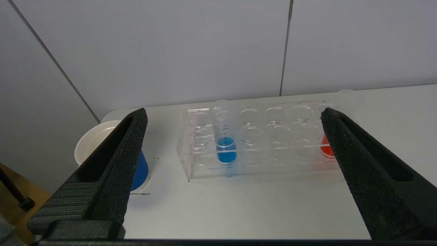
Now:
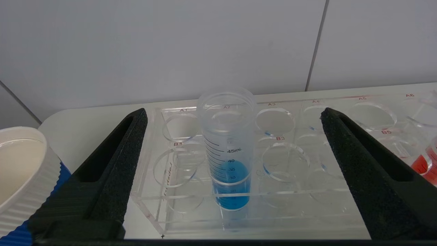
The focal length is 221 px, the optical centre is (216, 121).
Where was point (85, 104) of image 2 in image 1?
[128, 106]
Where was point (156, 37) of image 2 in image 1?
[180, 63]
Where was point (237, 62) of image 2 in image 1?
[232, 77]
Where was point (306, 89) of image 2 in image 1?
[280, 94]
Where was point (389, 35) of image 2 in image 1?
[330, 60]
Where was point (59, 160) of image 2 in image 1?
hidden
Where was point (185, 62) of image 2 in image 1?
[198, 78]
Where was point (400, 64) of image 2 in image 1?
[342, 77]
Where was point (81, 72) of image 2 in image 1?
[129, 85]
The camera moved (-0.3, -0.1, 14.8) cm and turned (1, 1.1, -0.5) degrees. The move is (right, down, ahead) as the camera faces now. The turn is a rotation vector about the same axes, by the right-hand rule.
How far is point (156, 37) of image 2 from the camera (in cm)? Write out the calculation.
In image 1: (180, 63)
Lens distortion: small
Without the rotation = (180, 63) rotated by (-1, -1.1, 0.5) degrees = (176, 67)
Parallax in y = 67 − 37 = 30 px
Pixels from centre = 67 − 121 = -54 px
Depth = (focal length × move down − pixels from centre × move ahead) ÷ parallax = (221 × (-0.1) − (-54) × 14.8) ÷ 30 = (-22.1 − (-799.2)) ÷ 30 = 777.1 ÷ 30 = 25.9 cm
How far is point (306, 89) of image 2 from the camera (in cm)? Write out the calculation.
In image 1: (280, 94)
Lens distortion: small
Without the rotation = (280, 94) rotated by (-1, -1.1, 0.5) degrees = (276, 99)
Parallax in x = 276 − 306 = -30 px
Pixels from centre = 276 − 216 = 60 px
Depth = (focal length × move right − pixels from centre × move ahead) ÷ parallax = (221 × (-0.3) − 60 × 14.8) ÷ (-30) = (-66.3 − 888) ÷ (-30) = -954.3 ÷ (-30) = 31.8 cm
